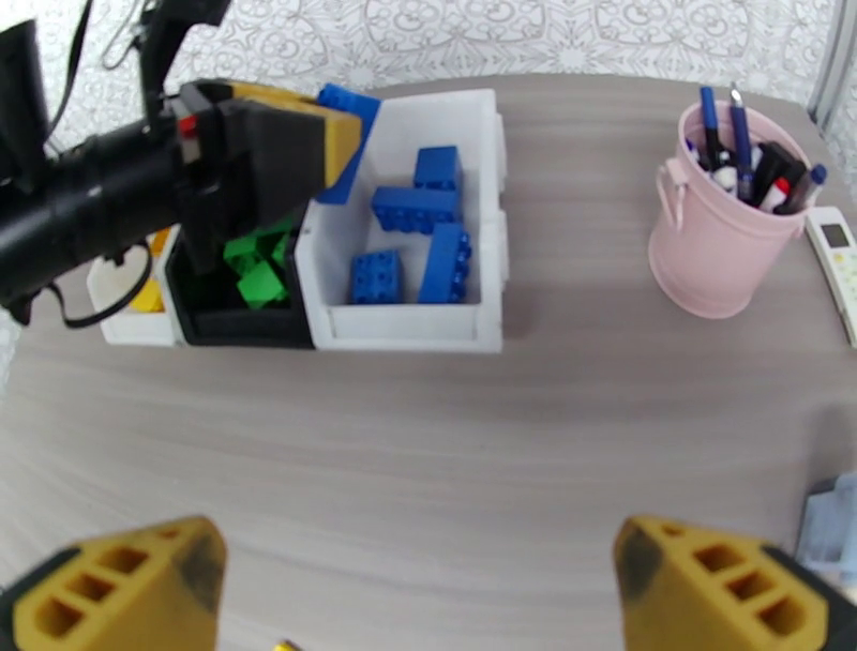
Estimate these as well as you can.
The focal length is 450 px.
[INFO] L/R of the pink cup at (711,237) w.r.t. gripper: Right.
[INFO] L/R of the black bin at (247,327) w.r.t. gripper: Left.
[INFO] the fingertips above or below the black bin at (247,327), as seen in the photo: Below.
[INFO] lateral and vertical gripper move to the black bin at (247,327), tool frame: 0.125 m to the left, then 0.050 m down.
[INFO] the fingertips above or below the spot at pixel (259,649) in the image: Above.
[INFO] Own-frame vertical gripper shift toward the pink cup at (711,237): Up.
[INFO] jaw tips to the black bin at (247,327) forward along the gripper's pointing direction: 0.207 m.
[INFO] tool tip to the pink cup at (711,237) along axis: 0.145 m.
